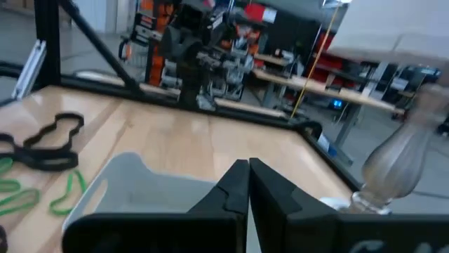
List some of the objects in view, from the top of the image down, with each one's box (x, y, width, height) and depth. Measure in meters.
1. white plastic bin: [328, 0, 121, 67], 0.164 m
2. black rubber band: [0, 112, 84, 60], 0.340 m
3. white plastic bin: [62, 153, 198, 100], 0.291 m
4. green rubber band: [0, 158, 40, 58], 0.272 m
5. green rubber band: [50, 169, 37, 47], 0.271 m

